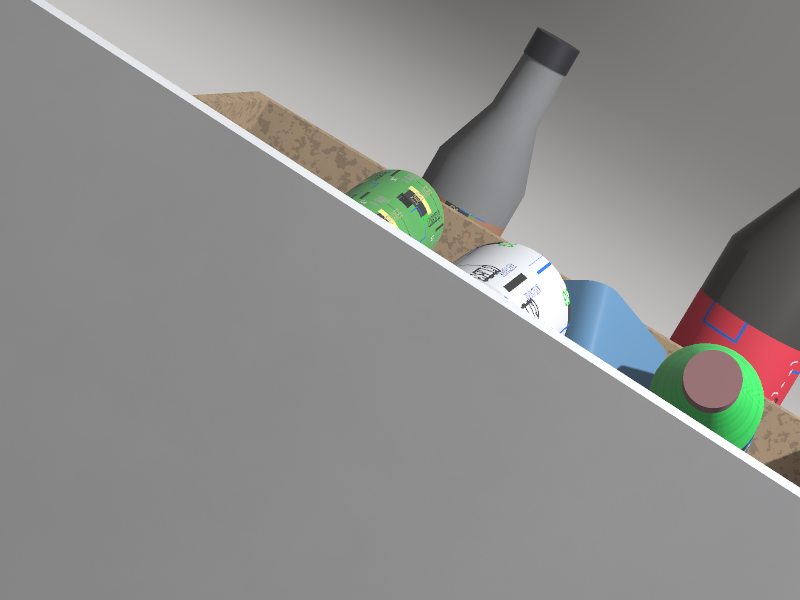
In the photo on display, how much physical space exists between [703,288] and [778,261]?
0.178 ft

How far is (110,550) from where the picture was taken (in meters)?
1.145

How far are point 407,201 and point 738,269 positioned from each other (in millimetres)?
254

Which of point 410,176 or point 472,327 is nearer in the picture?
point 472,327

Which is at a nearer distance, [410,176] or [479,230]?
[410,176]

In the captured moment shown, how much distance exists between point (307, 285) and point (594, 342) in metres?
0.359

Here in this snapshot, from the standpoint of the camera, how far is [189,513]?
113.3cm

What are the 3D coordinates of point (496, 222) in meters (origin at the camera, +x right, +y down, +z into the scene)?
(0.059, -0.047, 1.679)

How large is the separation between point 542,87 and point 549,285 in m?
0.287

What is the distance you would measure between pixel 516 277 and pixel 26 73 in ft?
1.049

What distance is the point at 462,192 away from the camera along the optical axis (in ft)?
5.468

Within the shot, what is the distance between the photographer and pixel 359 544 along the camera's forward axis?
110.8 centimetres

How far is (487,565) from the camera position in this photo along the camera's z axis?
1.090 metres

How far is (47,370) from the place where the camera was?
115.5 cm

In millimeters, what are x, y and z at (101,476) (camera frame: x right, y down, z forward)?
(-124, 73, 1147)

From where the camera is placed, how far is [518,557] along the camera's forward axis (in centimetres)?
108.6

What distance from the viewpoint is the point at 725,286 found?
5.276 feet

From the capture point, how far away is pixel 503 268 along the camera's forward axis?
138.4cm

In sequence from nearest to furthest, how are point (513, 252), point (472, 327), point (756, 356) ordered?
point (472, 327), point (513, 252), point (756, 356)

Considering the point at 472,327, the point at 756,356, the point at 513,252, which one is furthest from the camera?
the point at 756,356

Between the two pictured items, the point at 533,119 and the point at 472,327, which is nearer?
the point at 472,327

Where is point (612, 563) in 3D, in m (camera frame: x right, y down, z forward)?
(0.083, 0.102, 1.073)

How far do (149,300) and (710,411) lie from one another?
365mm
